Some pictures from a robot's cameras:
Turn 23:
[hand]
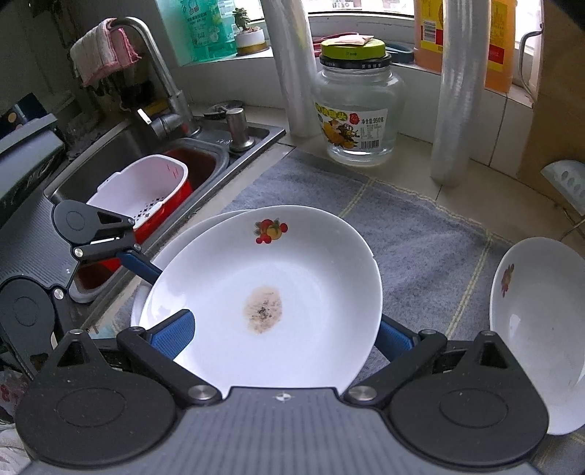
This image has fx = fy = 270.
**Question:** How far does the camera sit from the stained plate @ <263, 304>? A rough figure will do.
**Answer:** About 16cm

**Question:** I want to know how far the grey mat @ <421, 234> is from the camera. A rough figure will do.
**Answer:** About 24cm

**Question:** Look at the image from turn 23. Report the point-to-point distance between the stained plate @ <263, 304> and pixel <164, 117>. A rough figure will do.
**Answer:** About 44cm

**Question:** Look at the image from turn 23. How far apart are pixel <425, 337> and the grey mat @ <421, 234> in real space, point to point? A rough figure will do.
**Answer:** About 18cm

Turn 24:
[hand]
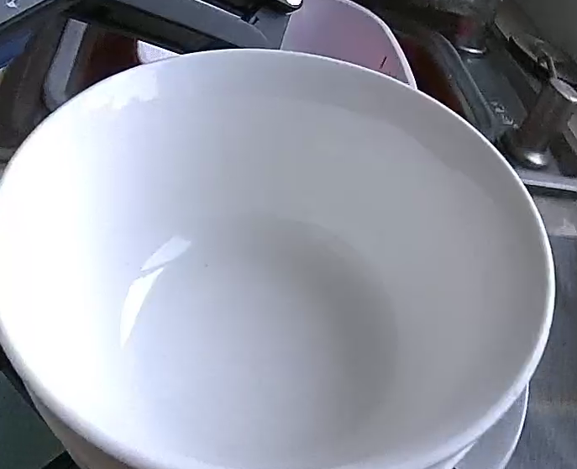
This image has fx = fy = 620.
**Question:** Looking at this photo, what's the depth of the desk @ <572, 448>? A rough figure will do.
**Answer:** About 27cm

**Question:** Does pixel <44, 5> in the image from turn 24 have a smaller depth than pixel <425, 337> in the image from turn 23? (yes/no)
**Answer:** No

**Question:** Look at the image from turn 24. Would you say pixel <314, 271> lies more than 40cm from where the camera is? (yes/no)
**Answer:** No

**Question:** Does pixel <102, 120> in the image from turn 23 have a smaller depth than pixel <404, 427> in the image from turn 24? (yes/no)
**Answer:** No

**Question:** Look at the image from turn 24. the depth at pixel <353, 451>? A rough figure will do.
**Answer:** About 12cm

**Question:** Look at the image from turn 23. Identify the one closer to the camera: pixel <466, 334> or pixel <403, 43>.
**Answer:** Pixel <466, 334>

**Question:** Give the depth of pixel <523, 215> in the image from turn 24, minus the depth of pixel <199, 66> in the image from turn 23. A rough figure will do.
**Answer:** -37cm

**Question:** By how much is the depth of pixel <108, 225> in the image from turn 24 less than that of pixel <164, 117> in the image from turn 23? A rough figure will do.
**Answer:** 30cm

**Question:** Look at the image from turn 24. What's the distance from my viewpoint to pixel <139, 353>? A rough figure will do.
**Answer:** About 13cm

